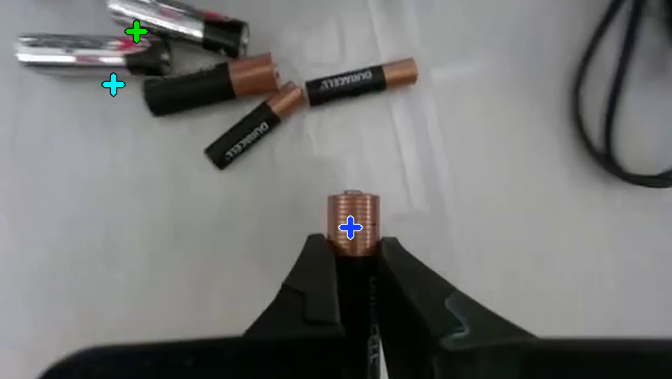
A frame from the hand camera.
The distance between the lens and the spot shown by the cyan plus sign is 148 mm.
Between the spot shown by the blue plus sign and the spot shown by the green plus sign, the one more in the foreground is the spot shown by the blue plus sign.
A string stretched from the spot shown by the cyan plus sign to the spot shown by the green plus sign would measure 22 mm.
